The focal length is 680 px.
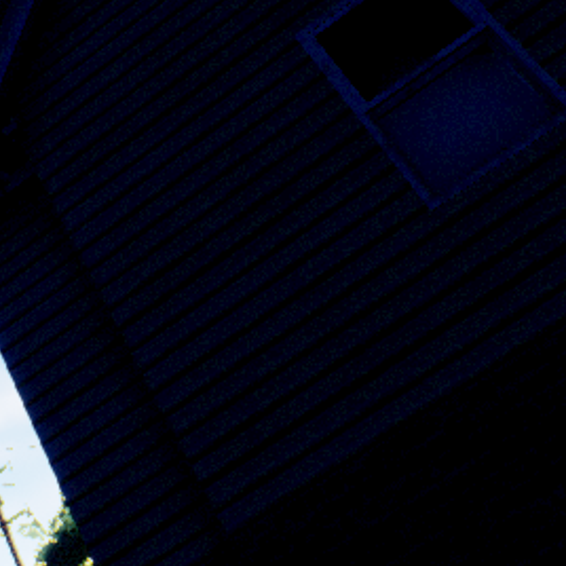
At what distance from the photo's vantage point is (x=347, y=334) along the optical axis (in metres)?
4.09

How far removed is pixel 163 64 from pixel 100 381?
7.82ft

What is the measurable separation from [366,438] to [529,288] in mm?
1257

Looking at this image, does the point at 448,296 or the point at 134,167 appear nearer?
the point at 448,296

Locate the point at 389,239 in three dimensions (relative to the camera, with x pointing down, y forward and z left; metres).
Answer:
(-0.27, 4.16, -0.64)

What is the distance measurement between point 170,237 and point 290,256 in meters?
0.86

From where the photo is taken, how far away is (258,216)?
4.41 m

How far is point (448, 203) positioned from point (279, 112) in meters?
1.29

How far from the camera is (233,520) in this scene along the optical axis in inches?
157

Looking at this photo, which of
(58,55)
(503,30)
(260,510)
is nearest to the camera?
(260,510)

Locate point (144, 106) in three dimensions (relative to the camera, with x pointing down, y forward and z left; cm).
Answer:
(-128, 483, 101)

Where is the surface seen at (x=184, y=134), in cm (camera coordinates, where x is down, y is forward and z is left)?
(-104, 470, 70)

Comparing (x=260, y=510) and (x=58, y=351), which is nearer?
(x=260, y=510)

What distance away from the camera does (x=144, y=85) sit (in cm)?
488

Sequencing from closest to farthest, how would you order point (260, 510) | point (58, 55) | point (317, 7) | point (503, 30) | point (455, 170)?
point (260, 510), point (503, 30), point (317, 7), point (58, 55), point (455, 170)

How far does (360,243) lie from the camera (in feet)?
13.8

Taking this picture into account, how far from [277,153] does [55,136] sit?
68.6 inches

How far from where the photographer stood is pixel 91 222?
472 cm

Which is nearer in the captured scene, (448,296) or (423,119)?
(448,296)

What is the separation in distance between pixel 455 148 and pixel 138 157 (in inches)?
438

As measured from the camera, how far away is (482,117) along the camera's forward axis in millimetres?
14656

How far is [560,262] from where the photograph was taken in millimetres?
3890

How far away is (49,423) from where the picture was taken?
5.03 meters
